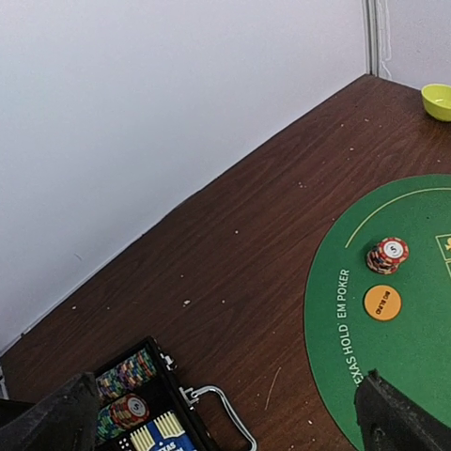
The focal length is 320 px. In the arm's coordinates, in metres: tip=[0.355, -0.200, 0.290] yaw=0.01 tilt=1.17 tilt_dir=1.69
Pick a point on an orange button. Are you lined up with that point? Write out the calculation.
Orange button: at (382, 300)
Going straight down, the gripper lands at: (292, 441)
Gap right in the image ≈ 0.133 m
Gap up in the image ≈ 0.157 m
Image right, in the arm's axes = (cos(yaw), sin(yaw)) = (cos(0.01), sin(0.01)) = (1.000, 0.010)
Image up, in the arm's axes = (-sin(yaw), cos(yaw)) = (-0.010, 1.000)
Move = gap right · image right + gap up · image up = 0.133 · (1.000, 0.010) + 0.157 · (-0.010, 1.000) = (0.131, 0.158) m
Goal = tip + move = (0.355, -0.200) + (0.131, 0.158) = (0.486, -0.042) m
Length of the move = √(0.131² + 0.158²) = 0.205 m
Lined up (within 0.02 m)? 0.205 ≥ 0.02, so no
